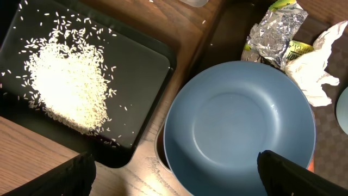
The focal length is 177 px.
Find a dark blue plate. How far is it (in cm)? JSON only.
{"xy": [239, 125], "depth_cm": 27.8}
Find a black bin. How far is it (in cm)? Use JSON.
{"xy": [158, 60], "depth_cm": 27.1}
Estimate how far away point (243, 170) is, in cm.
28.1
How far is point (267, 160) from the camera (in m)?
0.088
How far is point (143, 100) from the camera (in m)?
0.276
